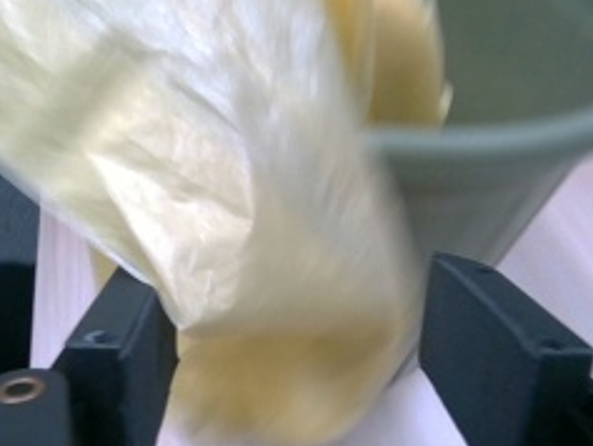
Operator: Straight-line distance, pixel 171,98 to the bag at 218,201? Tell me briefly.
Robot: approx 0.020 m
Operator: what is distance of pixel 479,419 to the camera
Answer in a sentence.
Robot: It's about 0.082 m away.
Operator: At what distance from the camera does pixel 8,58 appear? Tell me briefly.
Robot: 0.092 m from the camera.
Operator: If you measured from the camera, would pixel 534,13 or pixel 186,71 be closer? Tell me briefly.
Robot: Should be pixel 186,71.
